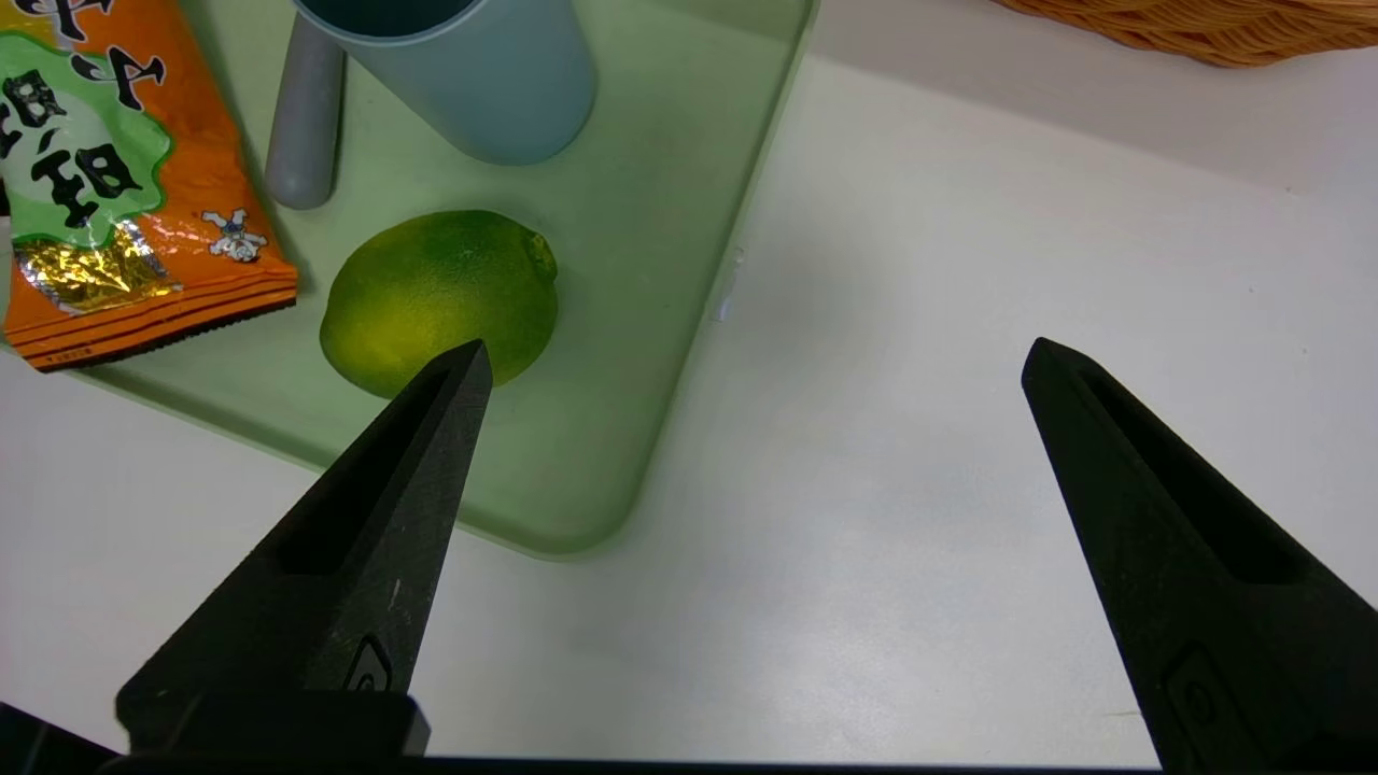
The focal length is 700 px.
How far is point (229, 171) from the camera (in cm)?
27.5
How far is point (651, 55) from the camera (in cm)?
28.9
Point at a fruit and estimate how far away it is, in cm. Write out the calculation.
Position in the image: (443, 295)
Endpoints: (324, 315), (556, 288)
Span in pixels = √((556 − 324)² + (315 − 288)²) = 234 px
Physical span ≈ 7.9 cm
Distance from the camera = focal length × physical span / span in pixels = 700 × 7.9 / 234 = 23.6 cm
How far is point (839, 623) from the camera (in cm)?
27.0
